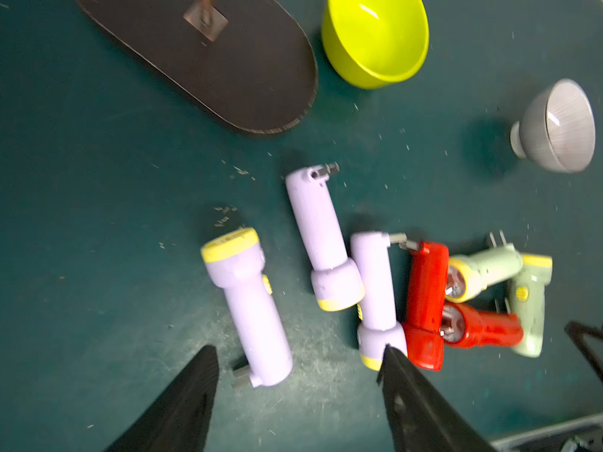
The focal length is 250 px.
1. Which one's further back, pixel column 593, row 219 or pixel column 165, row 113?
pixel column 593, row 219
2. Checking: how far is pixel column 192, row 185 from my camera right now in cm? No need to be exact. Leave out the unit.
22
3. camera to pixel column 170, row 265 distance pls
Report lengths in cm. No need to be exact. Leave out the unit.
21
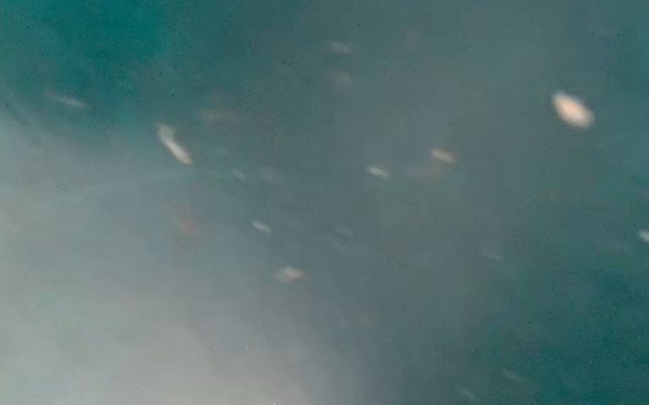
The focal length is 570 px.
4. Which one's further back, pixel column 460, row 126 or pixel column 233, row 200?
pixel column 233, row 200
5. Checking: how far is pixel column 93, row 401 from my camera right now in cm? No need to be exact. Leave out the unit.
12
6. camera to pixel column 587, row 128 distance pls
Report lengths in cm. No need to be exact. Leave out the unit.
6
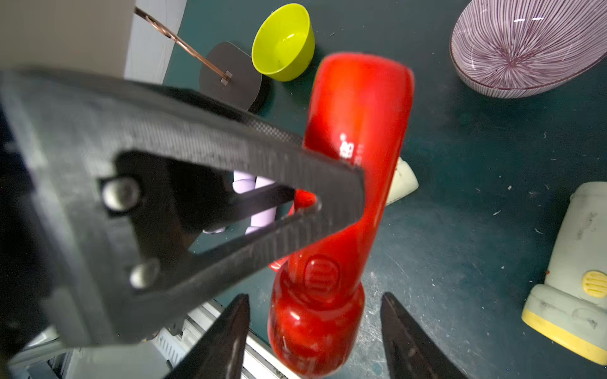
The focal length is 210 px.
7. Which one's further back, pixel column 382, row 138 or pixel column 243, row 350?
pixel column 243, row 350
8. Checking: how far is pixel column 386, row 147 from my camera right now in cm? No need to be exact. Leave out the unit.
7
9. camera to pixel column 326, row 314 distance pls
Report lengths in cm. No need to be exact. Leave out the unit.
8
